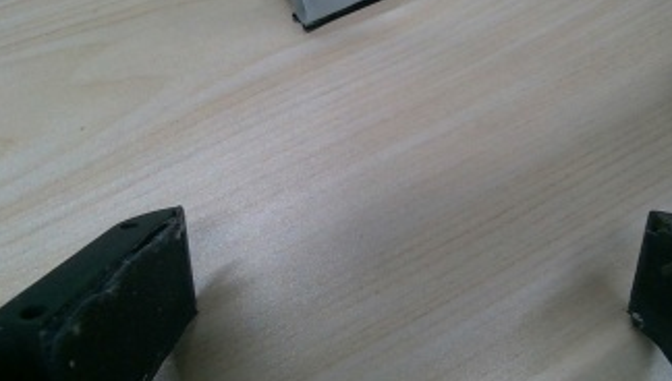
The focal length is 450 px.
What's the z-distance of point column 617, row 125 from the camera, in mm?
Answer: 116 millimetres.
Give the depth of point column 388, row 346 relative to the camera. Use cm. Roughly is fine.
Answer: 9 centimetres.
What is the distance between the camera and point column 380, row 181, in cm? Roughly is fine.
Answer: 11 centimetres.
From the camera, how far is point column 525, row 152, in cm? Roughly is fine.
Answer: 11 centimetres.
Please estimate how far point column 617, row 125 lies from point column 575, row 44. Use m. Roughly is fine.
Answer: 0.03 metres.
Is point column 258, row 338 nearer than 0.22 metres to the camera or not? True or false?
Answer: True.
